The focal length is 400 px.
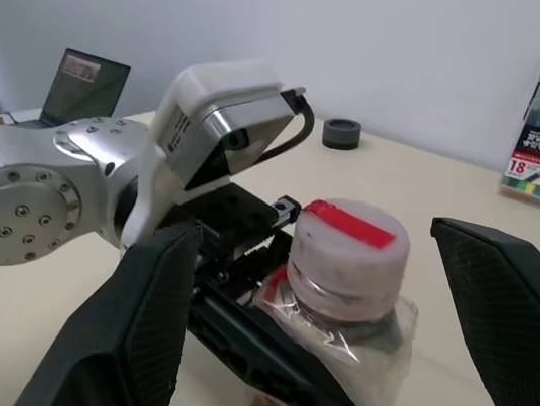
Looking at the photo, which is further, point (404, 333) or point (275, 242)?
point (275, 242)

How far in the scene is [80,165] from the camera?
203 mm

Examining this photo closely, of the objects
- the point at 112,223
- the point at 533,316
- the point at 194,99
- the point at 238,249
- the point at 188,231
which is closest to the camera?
the point at 533,316

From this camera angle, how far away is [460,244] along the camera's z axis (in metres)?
0.09

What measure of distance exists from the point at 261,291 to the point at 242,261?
32 mm

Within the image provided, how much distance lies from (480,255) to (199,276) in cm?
11.5

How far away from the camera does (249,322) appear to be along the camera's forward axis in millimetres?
145

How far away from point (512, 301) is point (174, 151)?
0.12 m

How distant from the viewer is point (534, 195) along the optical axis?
524 millimetres

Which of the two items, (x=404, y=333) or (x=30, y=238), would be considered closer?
(x=404, y=333)

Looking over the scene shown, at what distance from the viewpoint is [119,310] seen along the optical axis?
65 mm

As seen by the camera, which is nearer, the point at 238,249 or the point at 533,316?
the point at 533,316

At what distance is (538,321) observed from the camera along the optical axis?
0.208 feet

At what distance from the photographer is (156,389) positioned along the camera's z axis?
7.0cm

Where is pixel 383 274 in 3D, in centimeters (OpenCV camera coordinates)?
(3.7, 2.3, 12.8)

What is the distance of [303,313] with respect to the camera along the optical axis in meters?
0.14

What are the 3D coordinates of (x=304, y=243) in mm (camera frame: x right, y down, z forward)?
(12, 14, 135)

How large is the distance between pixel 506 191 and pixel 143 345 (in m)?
0.62

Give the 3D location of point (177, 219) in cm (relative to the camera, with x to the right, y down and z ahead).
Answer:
(-4.3, 0.8, 18.5)

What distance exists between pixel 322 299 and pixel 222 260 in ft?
0.17

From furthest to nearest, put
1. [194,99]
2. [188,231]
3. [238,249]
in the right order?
[238,249] → [194,99] → [188,231]

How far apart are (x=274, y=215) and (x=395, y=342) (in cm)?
8.1

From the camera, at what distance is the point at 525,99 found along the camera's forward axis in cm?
59.1
